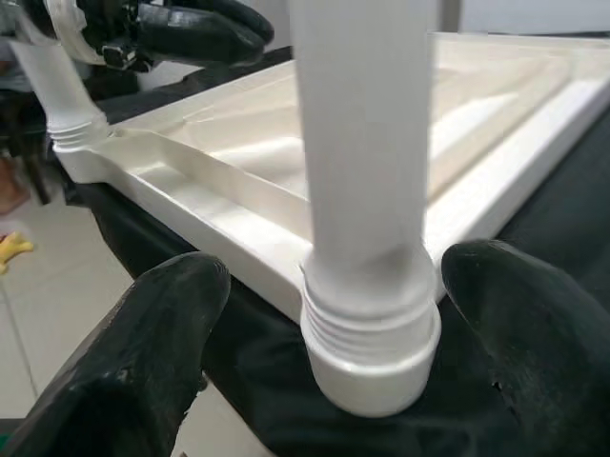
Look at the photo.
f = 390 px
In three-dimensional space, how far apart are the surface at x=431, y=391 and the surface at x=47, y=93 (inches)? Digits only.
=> 13.4
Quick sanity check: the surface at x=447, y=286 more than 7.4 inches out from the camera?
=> nope
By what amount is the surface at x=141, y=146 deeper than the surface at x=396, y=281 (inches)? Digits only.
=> 8.3
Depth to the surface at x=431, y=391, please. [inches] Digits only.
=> 5.4
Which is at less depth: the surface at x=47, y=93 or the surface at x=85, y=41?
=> surface at x=85, y=41
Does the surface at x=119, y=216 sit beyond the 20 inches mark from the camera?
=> nope
